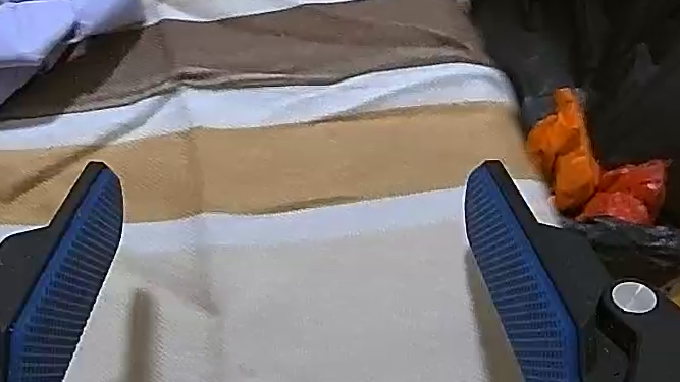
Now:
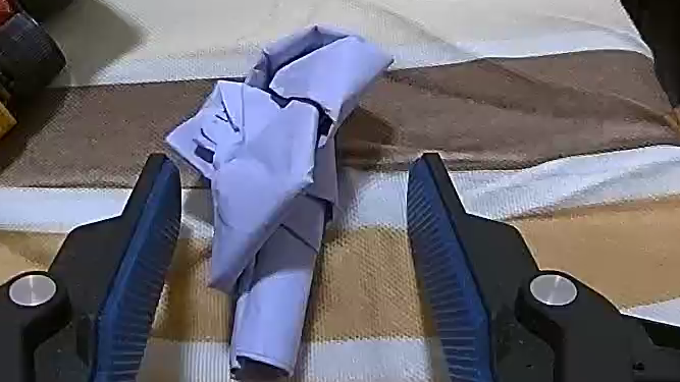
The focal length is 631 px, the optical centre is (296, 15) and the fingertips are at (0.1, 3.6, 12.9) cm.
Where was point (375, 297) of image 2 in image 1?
[196, 184]
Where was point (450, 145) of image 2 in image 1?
[270, 69]
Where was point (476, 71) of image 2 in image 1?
[295, 15]
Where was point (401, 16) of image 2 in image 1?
out of view
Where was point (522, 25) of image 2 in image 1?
out of view
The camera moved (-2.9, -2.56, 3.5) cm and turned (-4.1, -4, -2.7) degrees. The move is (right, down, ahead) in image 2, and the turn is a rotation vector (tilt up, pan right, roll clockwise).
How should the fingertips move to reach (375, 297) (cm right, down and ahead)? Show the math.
In image 1: (196, 184)
Lens distortion: too large to triangulate
Estimated depth ≈ 11.2 cm
Right of the camera ≈ 1.5 cm
Down from the camera ≈ 5.4 cm
Offset = (right, down, depth) - fingertips = (1.5, 5.4, 11.2) - (0.1, 3.6, 12.9) = (1.4, 1.8, -1.7) cm
Between the fingers? maybe
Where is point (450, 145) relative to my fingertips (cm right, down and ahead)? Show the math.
In image 1: (270, 69)
Lens distortion: small
With the camera's turn undone = (270, 69) rotated by (4.1, 4, 2.7) degrees = (313, 23)
Shift in x = 313 - 450 = -137 px
Pixels from centre = 313 - 296 = 17 px
Depth = (focal length * move right - pixels from centre * move ahead) / shift = (631 * (-2.9) - 17 * 3.5) / (-137) = (-1829.9 - 59.5) / (-137) = -1889.4 / (-137) = 13.8 cm
Right of the camera = (x - centre x) * depth / focal length = (450 - 296) * 13.8 / 631 = 3.4 cm
Down from the camera = (y - centre y) * depth / focal length = (145 - 15) * 13.8 / 631 = 2.8 cm
Offset = (right, down, depth) - fingertips = (3.4, 2.8, 13.8) - (0.1, 3.6, 12.9) = (3.3, -0.8, 0.9) cm
Between the fingers? maybe
